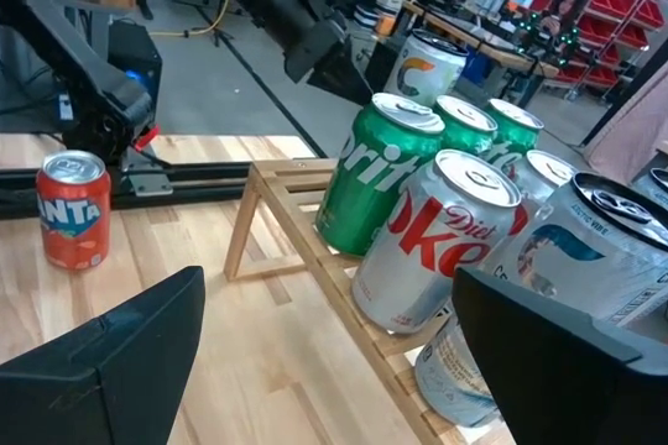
**The silver cola can at (x=450, y=218) or the orange can at (x=74, y=183), which one's closer?**
the silver cola can

**Sanity check: how long is the orange can at (x=74, y=183) really?**
4.9 in

